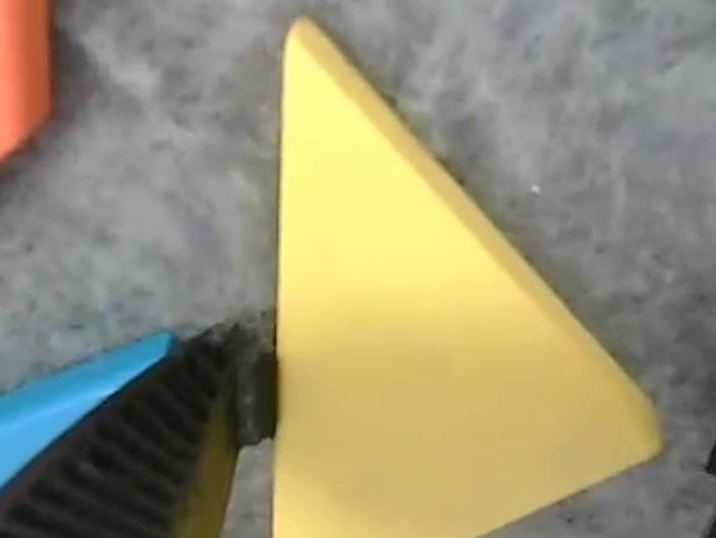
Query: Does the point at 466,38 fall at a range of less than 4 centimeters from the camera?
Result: no
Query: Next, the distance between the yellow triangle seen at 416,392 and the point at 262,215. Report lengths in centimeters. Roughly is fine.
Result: 3 centimeters
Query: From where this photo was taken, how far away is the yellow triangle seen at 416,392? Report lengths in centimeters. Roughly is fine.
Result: 11 centimeters
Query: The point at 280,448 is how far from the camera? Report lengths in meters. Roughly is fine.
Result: 0.12 meters
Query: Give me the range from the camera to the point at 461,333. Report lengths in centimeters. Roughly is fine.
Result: 10 centimeters
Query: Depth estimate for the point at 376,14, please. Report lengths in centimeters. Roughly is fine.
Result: 9 centimeters
